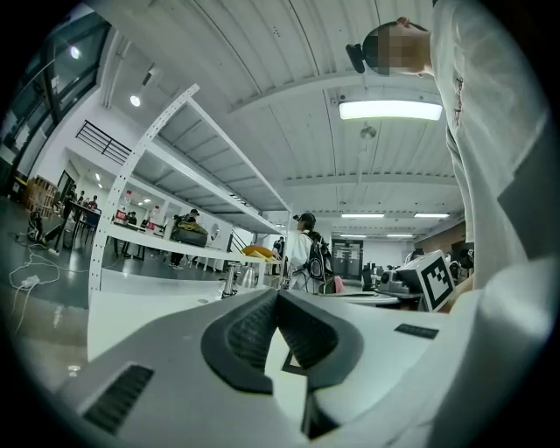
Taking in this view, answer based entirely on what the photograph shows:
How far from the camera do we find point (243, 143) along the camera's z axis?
1.885m

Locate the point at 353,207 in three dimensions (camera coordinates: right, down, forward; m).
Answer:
(2.332, -0.457, 3.775)

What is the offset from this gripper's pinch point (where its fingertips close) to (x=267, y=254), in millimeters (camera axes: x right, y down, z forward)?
(-146, 321, 1410)

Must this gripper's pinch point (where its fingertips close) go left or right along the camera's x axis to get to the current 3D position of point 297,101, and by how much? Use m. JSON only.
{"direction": "right", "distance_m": 0.225}

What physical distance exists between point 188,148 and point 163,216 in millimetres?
5252

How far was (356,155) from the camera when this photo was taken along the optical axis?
1.919 meters

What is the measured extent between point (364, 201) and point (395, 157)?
1.751 meters

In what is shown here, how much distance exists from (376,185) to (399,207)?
5.255 feet

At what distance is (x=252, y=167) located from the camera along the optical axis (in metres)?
1.176

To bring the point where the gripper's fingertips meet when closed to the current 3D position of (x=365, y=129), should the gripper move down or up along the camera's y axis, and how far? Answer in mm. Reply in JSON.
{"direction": "up", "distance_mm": 1103}

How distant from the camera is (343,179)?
246.3cm

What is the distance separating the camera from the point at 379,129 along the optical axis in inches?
52.59

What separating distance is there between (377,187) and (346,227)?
246.8cm

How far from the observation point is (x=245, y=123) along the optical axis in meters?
1.702

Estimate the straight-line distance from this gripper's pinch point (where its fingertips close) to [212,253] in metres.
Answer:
0.843

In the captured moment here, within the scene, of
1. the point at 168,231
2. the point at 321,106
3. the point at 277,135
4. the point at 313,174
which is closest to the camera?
the point at 168,231

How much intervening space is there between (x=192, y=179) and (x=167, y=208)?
5665 millimetres

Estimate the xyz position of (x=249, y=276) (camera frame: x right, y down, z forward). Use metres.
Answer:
(-0.085, 0.160, 0.364)

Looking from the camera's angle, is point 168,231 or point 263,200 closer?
point 168,231

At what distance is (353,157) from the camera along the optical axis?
2.001 meters

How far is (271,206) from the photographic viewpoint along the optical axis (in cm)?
208.5

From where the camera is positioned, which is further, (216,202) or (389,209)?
(389,209)

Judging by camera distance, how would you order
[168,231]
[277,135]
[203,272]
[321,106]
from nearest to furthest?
[168,231], [321,106], [277,135], [203,272]

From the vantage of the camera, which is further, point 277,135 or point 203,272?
point 203,272

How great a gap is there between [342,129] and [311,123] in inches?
17.62

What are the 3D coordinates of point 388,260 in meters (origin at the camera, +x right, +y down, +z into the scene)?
(4.453, 1.539, 4.336)

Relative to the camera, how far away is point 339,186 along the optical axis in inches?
114.64
